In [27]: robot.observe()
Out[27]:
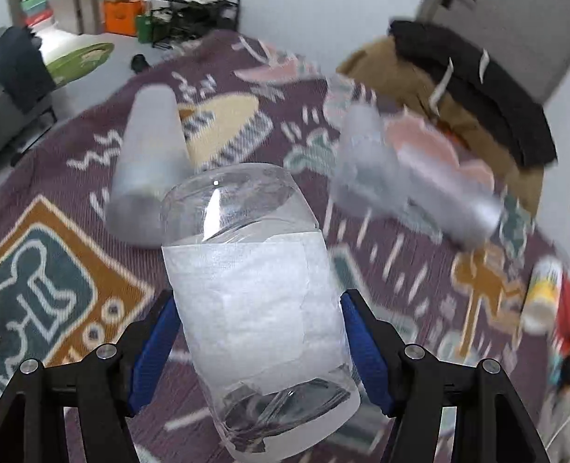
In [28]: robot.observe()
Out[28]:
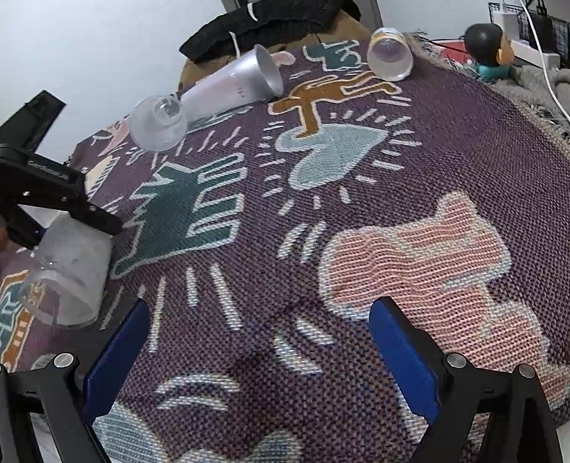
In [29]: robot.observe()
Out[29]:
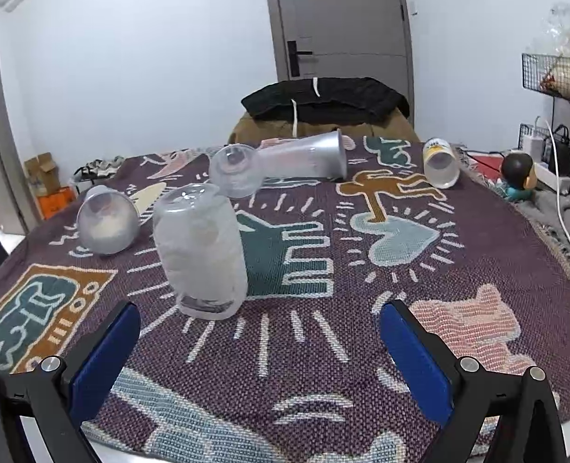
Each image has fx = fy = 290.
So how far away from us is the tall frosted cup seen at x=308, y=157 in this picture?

It's 45.3 cm away.

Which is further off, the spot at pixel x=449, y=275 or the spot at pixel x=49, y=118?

Farther: the spot at pixel x=49, y=118

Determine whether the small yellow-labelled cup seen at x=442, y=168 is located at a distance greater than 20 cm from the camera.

yes

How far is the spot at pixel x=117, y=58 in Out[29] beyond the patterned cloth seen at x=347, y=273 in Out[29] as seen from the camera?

121.1 cm behind.

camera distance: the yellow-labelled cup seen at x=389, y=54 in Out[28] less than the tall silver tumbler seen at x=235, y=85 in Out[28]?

yes

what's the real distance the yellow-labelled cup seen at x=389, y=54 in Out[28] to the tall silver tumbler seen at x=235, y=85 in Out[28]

Somewhere around 21.8 cm.

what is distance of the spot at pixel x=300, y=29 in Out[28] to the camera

Around 56.0 cm.

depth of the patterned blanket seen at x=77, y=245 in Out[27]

I'd say 22.2 cm.

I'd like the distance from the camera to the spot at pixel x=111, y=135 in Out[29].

Roughly 179.1 cm.

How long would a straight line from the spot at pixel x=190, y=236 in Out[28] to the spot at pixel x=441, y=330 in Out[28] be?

About 19.0 cm apart.

